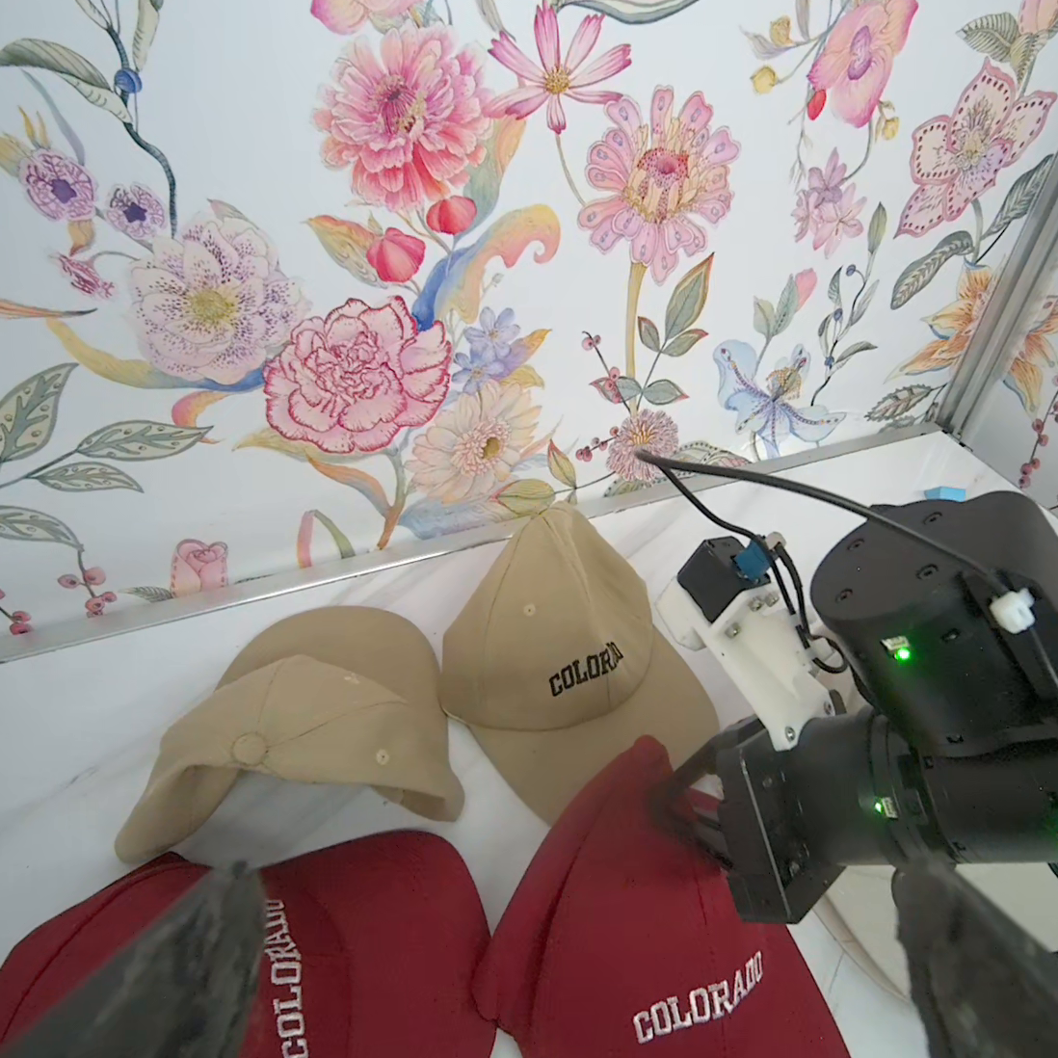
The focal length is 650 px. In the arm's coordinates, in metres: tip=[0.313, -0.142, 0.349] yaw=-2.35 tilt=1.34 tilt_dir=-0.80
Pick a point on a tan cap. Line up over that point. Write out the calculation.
Tan cap: pixel (565, 678)
Spot straight below the gripper: below the image
Error right in the image ≈ 0.006 m
Error up in the image ≈ 0.249 m
Image right, in the arm's axes = (cos(yaw), sin(yaw)) = (cos(-2.35), sin(-2.35)) = (-0.703, -0.711)
Image up, in the arm's axes = (-sin(yaw), cos(yaw)) = (0.711, -0.703)
Move = error right × image right + error up × image up = 0.006 × (-0.703, -0.711) + 0.249 × (0.711, -0.703) = (0.173, -0.179) m
New position = tip + move = (0.313, -0.142) + (0.173, -0.179) = (0.486, -0.321) m
Length of the move = √(0.173² + (-0.179)²) = 0.249 m
Already lined up (within 0.02 m)? 0.249 ≥ 0.02, so no
